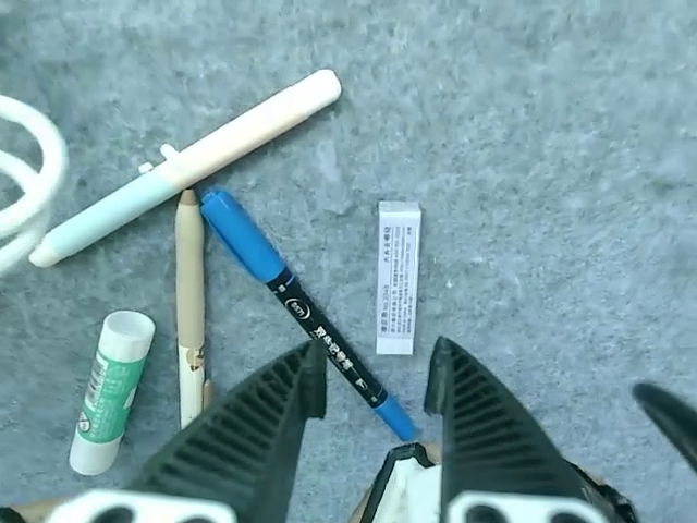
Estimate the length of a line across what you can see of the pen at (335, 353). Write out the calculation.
Physical size ≈ 14.1 cm
Edges: (207, 193), (405, 440)
Size in pixels = √((405 - 207)² + (440 - 193)²) = 317 px
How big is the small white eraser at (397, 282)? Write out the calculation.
Physical size ≈ 6.2 cm
Edges: (397, 354), (399, 202)
Size in pixels = √((399 - 397)² + (354 - 202)²) = 152 px
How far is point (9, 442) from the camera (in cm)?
24.4
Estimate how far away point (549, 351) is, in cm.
21.5
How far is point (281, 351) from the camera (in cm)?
22.0
